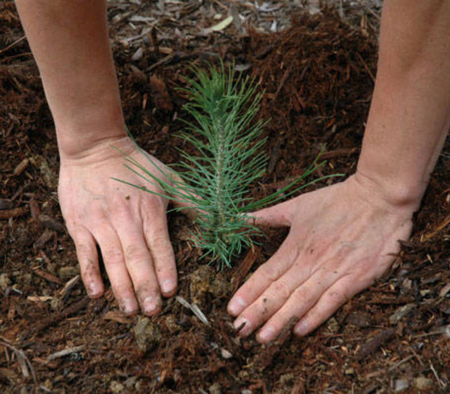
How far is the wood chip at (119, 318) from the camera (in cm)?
94.8
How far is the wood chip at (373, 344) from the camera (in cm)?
91.3
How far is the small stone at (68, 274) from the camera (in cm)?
98.5
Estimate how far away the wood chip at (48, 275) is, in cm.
98.6
